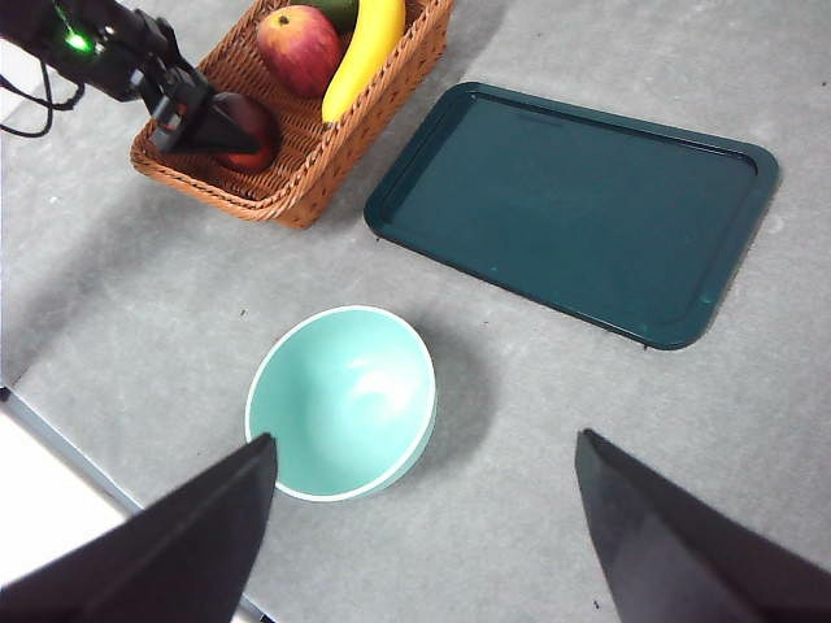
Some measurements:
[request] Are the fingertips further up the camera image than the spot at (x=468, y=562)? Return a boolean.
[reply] True.
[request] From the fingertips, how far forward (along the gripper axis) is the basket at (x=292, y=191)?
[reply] About 0.322 meters.
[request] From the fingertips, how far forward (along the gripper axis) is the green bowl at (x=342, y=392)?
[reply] About 0.254 meters.
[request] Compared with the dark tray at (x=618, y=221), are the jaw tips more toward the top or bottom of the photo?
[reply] The jaw tips are closer to the bottom edge than the dark tray at (x=618, y=221).
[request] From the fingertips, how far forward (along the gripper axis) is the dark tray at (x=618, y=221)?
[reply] About 0.296 meters.
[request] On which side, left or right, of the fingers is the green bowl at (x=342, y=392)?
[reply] Left for the green bowl at (x=342, y=392).
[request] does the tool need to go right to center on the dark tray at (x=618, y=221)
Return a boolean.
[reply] True
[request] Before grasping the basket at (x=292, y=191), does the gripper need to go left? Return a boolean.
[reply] True
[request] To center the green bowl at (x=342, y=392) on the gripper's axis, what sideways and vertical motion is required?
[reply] It's 0.059 meters to the left and 0.129 meters down.
